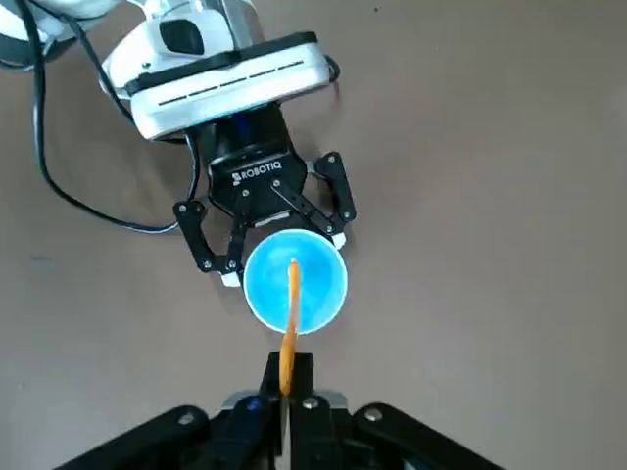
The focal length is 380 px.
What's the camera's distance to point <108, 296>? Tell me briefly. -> Depth: 35.6 cm.
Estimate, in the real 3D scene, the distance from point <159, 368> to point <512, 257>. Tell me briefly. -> Estimated: 36.2 cm.
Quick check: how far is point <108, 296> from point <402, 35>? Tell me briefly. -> Straight line: 37.8 cm.
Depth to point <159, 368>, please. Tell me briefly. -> That's 35.9 cm.
